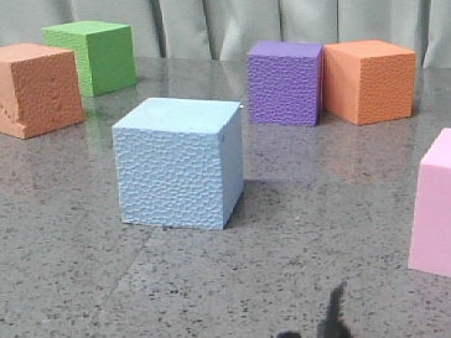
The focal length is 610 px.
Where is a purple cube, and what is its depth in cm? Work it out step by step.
Position in the image: (284, 69)
Opposite edges: (248, 83), (320, 83)
Apparent span = 320 − 248 = 72 px
True span ≈ 6.2 cm
Depth = focal length × true span / apparent span = 610 × 6.2 / 72 = 52.5 cm
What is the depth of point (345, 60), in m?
0.529
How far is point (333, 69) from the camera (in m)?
0.548
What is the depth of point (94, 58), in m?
0.591
